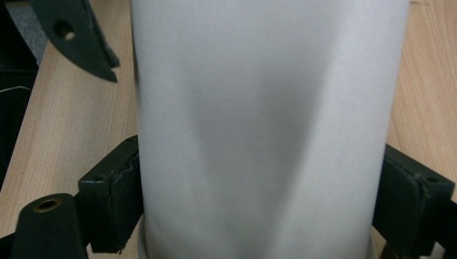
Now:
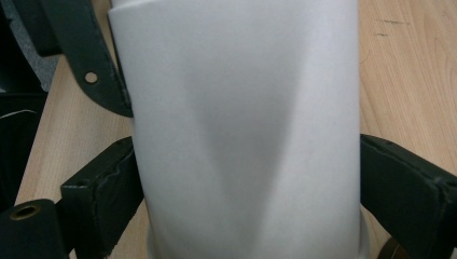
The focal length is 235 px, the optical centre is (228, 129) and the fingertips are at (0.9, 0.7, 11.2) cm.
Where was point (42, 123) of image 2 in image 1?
[33, 98]
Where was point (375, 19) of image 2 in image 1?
out of view
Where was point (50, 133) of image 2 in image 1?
[41, 108]
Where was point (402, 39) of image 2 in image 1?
[420, 21]
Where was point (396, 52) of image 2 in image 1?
[412, 34]
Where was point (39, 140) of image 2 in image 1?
[29, 115]
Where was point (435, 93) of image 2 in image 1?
[452, 79]
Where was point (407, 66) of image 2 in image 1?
[424, 50]
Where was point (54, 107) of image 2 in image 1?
[46, 80]
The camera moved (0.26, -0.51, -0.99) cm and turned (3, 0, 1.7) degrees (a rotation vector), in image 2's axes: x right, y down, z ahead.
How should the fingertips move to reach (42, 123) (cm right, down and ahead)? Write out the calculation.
Match in image 1: (33, 98)
Lens distortion: small
Corrected for the turn = (33, 98) rotated by (-3, 0, -1.7) degrees = (33, 116)
Disparity in x = 33 - 42 = -9 px, too small to triangulate
Estimated depth: about 16.0 cm
Right of the camera = (x - centre x) * depth / focal length = (42 - 228) * 16.0 / 235 = -12.7 cm
Down from the camera = (y - centre y) * depth / focal length = (123 - 129) * 16.0 / 235 = -0.4 cm
From the fingertips = (right, down, depth) - fingertips = (-12.7, -0.4, 16.0) - (0.9, 0.7, 11.2) = (-13.6, -1.1, 4.8) cm
If I closed now, would that point be between the fingertips? no
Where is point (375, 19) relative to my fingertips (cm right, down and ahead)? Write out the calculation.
Match in image 1: out of view, so can't triangulate
Estimated depth: about 24.9 cm
Right of the camera: about 15.8 cm
Down from the camera: about -11.7 cm
From the fingertips = (right, down, depth) - fingertips = (15.8, -11.7, 24.9) - (0.9, 0.7, 11.2) = (14.9, -12.4, 13.7) cm
If I closed now, would that point be between the fingertips? no
